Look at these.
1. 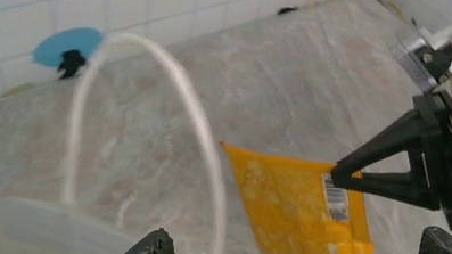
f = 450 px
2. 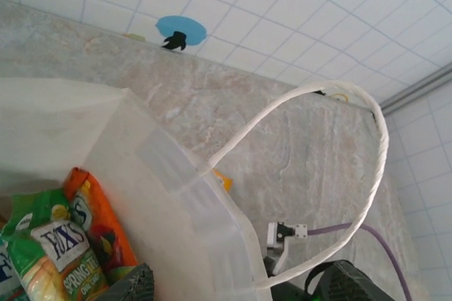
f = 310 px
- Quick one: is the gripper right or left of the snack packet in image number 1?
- Left.
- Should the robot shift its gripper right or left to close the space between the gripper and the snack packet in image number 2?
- Left.
